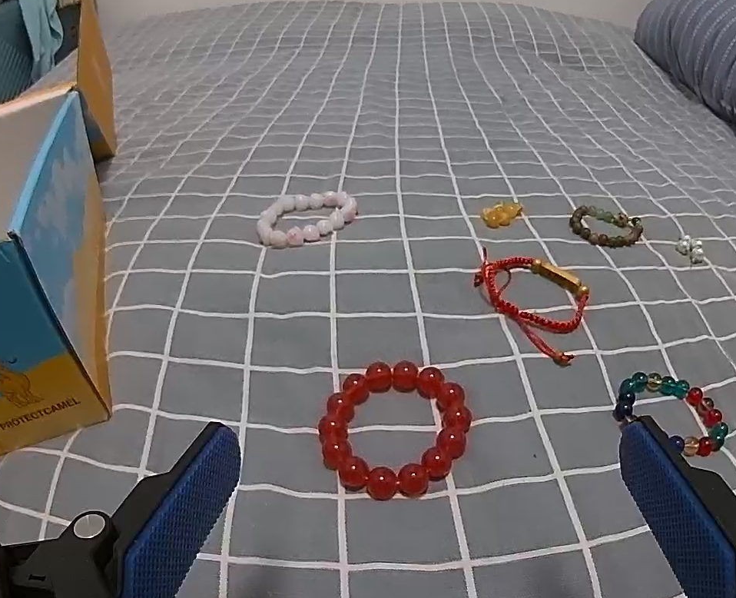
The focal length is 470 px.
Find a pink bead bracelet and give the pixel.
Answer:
(306,218)

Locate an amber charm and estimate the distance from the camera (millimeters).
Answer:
(500, 214), 347 millimeters

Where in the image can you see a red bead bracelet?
[394,429]

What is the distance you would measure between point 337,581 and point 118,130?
0.625 metres

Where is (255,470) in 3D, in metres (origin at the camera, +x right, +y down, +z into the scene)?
(-0.053, 0.077, 0.202)

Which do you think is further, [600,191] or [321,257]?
[600,191]

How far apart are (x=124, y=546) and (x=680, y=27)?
1.116m

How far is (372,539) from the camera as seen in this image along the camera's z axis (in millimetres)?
175

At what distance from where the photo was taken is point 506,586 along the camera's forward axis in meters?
0.152

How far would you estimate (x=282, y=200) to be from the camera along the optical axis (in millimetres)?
362

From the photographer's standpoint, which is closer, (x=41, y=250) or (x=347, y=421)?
(x=41, y=250)

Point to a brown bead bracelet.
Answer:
(606, 224)

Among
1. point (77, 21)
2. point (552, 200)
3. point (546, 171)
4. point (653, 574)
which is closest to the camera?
point (653, 574)

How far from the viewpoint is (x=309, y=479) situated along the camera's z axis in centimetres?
20.0

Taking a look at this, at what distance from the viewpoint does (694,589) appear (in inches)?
2.29

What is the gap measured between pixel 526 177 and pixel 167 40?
3.046 ft

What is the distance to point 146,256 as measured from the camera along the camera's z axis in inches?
12.47

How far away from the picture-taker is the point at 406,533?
0.176 m

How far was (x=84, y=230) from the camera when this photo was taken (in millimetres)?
271

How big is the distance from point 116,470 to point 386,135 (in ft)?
1.378

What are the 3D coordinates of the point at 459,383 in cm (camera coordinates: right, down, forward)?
(4.6, 4.3, 23.5)
